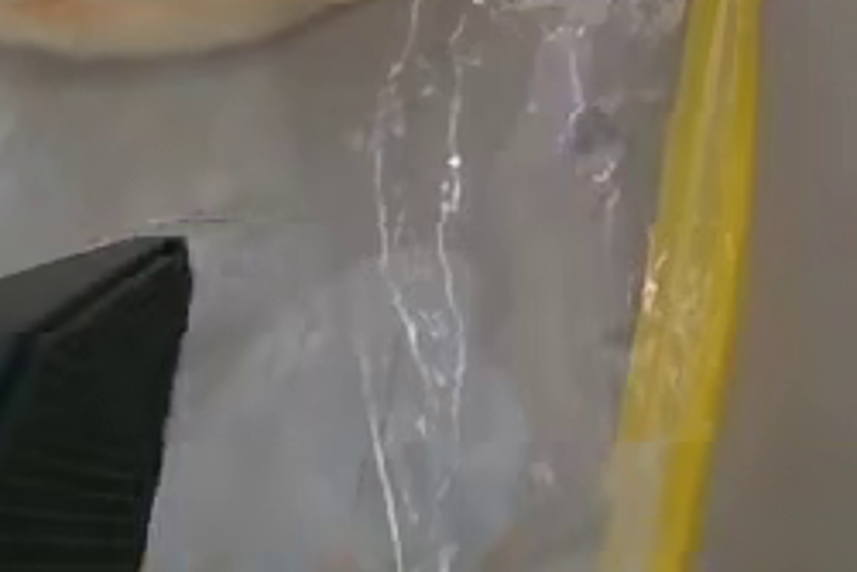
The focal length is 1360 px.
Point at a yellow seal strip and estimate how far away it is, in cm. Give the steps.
Pixel: (697, 255)
Opposite edges: (643, 307), (735, 318)
Size in pixels = √((735 - 643)² + (318 - 307)²) = 93 px
True size ≈ 1.0 cm
Depth = focal length · true size / size in pixels = 1360 · 1.0 / 93 = 14.6 cm
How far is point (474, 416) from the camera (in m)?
0.15
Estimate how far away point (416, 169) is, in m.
0.17
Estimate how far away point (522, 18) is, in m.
0.19
